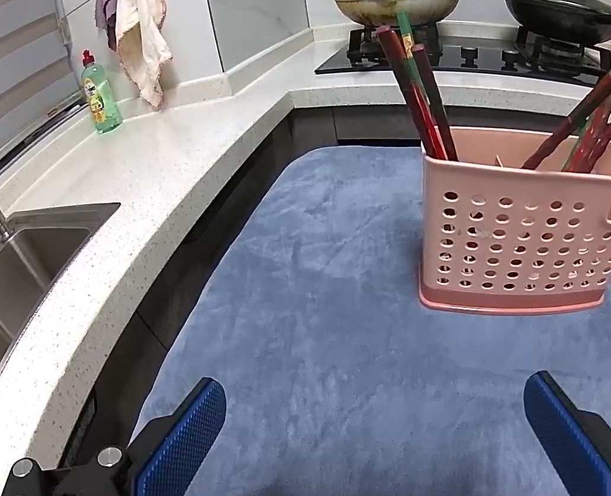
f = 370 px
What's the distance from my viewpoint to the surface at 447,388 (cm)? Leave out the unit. 25
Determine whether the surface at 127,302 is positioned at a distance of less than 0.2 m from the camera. nope
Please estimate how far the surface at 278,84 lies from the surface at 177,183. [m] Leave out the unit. 0.39
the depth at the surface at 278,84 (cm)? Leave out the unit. 73
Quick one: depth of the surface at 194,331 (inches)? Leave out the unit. 13
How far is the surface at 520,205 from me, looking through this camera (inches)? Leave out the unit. 8
